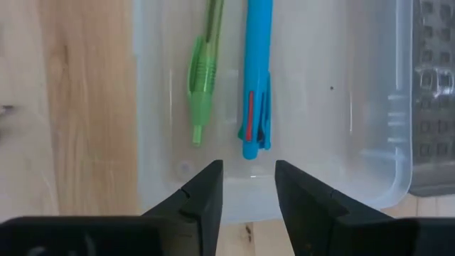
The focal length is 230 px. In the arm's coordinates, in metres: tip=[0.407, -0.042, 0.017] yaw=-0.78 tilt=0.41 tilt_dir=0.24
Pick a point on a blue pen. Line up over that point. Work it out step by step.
Blue pen: at (254, 130)
Where the gripper would land: (236, 161)
Error right in the picture ≈ 0.006 m
Error up in the picture ≈ 0.018 m
Picture right, in the arm's axes = (cos(yaw), sin(yaw)) = (cos(-0.78), sin(-0.78)) = (0.711, -0.703)
Picture up, in the arm's axes = (-sin(yaw), cos(yaw)) = (0.703, 0.711)
Move = error right × picture right + error up × picture up = 0.006 × (0.711, -0.703) + 0.018 × (0.703, 0.711) = (0.017, 0.009) m
Goal = tip + move = (0.407, -0.042) + (0.017, 0.009) = (0.424, -0.033) m
Length of the move = √(0.017² + 0.009²) = 0.019 m
Lined up to begin with (within 0.02 m)? 0.019 < 0.02, so yes
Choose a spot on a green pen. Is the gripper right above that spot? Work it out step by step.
Green pen: at (202, 66)
Where the gripper would land: (236, 161)
Error right in the picture ≈ -0.021 m
Error up in the picture ≈ 0.051 m
Picture right, in the arm's axes = (cos(yaw), sin(yaw)) = (cos(-0.78), sin(-0.78)) = (0.711, -0.703)
Picture up, in the arm's axes = (-sin(yaw), cos(yaw)) = (0.703, 0.711)
Move = error right × picture right + error up × picture up = -0.021 × (0.711, -0.703) + 0.051 × (0.703, 0.711) = (0.021, 0.051) m
Goal = tip + move = (0.407, -0.042) + (0.021, 0.051) = (0.428, 0.009) m
Length of the move = √(0.021² + 0.051²) = 0.055 m
Lined up (within 0.02 m)? 0.055 ≥ 0.02, so no
